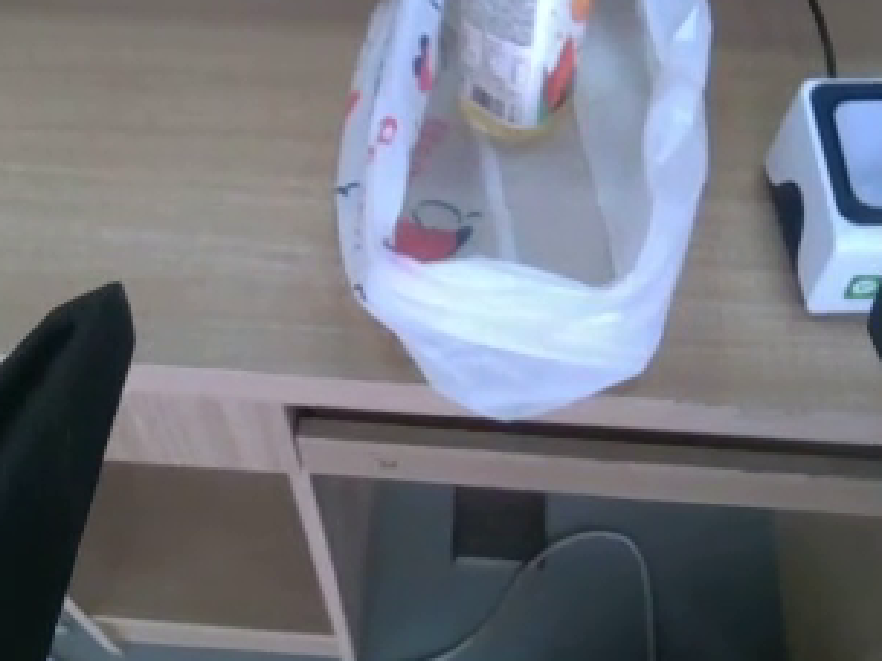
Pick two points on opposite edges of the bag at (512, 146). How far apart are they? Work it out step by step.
Real span ≈ 19.1 cm
Opposite edges: (344, 142), (707, 151)
Span in pixels = sqrt((707 - 344)^2 + (151 - 142)^2) = 363 px
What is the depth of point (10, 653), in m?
0.09
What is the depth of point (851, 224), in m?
0.47
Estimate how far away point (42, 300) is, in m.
0.51
